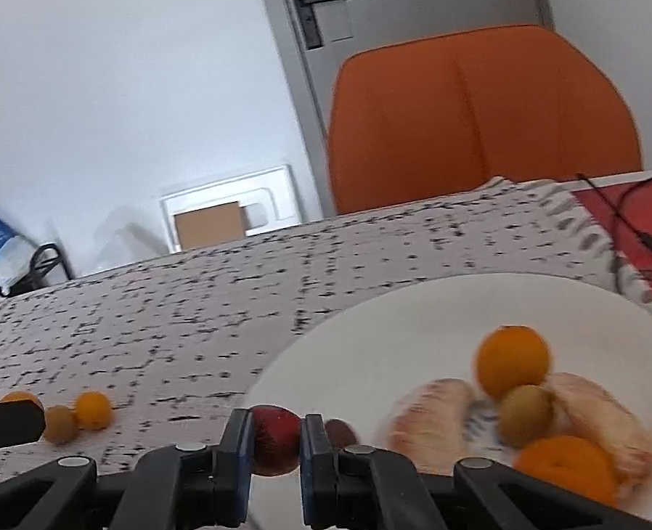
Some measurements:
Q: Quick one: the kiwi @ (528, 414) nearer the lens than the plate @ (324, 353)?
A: Yes
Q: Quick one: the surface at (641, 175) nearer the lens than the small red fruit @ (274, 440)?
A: No
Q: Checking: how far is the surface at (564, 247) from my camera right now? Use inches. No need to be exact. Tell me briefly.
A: The z-distance from the camera to the surface at (564, 247) is 15 in.
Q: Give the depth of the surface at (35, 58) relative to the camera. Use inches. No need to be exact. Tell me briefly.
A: Seen from the camera, the surface at (35, 58) lies at a depth of 64 in.
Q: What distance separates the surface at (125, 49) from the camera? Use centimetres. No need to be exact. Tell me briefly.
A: The distance between the lens and the surface at (125, 49) is 162 cm.
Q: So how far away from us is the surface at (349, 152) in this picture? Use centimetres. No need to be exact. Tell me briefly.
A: The z-distance from the camera to the surface at (349, 152) is 72 cm.
